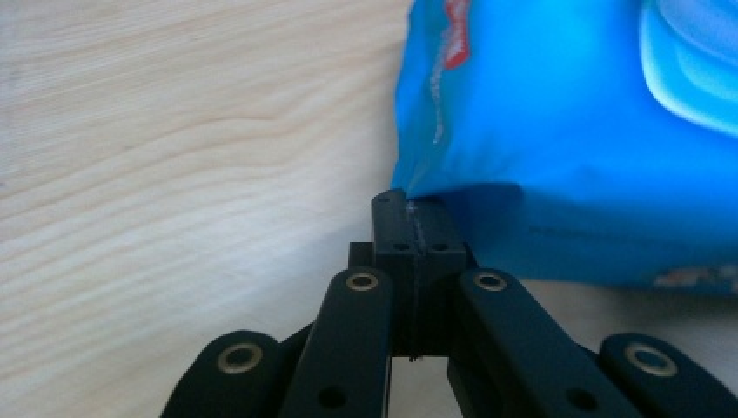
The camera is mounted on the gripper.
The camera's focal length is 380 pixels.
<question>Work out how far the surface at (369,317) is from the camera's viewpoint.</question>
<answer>Around 6.4 cm</answer>
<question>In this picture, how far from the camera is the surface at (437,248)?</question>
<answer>Around 8.1 cm</answer>
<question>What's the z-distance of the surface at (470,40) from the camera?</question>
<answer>Around 10.0 cm</answer>
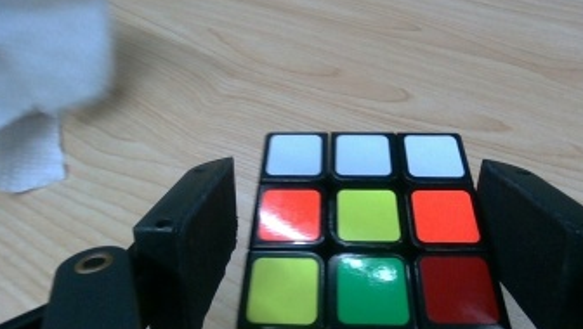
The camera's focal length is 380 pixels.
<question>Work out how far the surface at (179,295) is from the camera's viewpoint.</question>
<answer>Around 6.9 cm</answer>
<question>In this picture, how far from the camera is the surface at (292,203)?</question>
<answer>Around 8.1 cm</answer>
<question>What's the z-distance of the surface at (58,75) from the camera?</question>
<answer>Around 19.2 cm</answer>
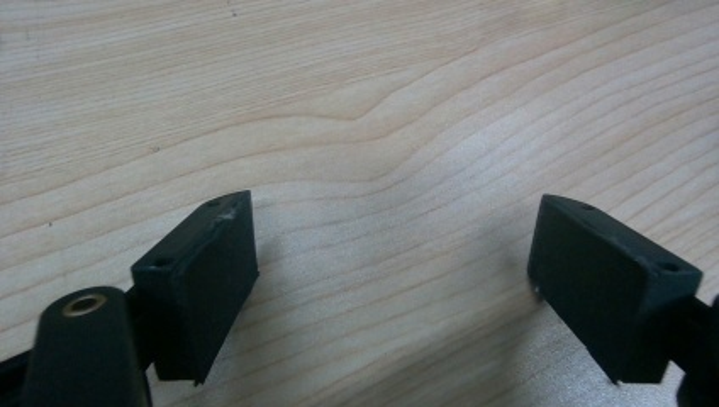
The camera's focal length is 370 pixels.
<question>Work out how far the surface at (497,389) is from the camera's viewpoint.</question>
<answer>Around 8.8 cm</answer>
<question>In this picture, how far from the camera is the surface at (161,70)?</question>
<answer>Around 13.7 cm</answer>
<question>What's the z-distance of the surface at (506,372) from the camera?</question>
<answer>Around 9.0 cm</answer>
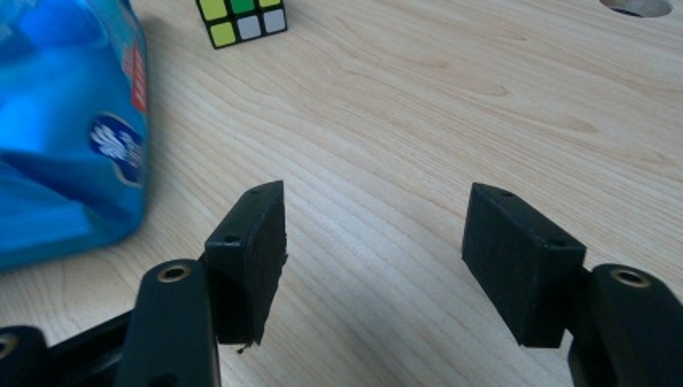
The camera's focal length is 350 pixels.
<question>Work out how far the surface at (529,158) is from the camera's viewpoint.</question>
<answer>Around 17.7 cm</answer>
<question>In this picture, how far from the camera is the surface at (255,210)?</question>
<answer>Around 8.3 cm</answer>
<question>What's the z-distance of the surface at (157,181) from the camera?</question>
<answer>Around 17.5 cm</answer>
